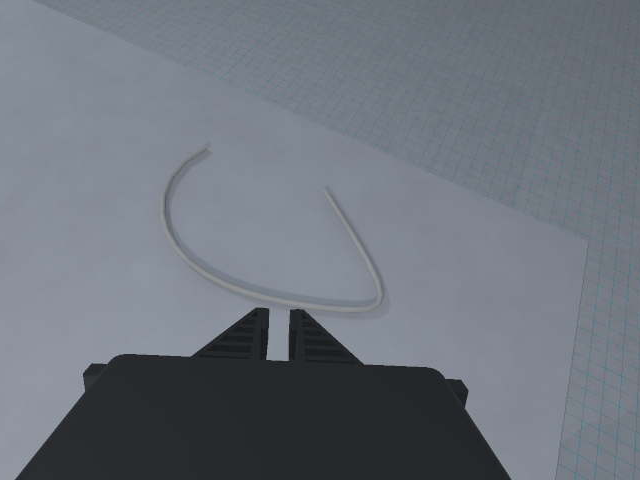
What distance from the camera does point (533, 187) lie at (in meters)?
1.674

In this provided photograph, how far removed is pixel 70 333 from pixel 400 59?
211.8 centimetres

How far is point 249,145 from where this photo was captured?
0.427 metres

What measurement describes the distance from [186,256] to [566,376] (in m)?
0.374

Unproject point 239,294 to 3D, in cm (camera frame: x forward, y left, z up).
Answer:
(33.7, 8.2, -5.3)

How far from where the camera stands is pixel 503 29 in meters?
2.264

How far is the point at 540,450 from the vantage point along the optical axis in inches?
12.43

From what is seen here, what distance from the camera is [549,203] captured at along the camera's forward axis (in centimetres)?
164.2

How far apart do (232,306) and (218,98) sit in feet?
0.945

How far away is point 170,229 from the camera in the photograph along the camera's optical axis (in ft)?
1.176

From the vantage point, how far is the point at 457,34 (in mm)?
2182

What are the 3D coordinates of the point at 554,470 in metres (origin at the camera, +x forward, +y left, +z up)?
(0.310, -0.187, -0.188)

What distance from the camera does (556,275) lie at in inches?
15.81

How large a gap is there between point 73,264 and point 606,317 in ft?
5.565

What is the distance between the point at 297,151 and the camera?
17.07 inches

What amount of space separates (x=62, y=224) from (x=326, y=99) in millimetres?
1611

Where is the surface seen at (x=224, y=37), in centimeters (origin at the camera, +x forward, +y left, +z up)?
(190.3, 54.6, 112.0)

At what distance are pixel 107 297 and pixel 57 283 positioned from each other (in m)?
0.052
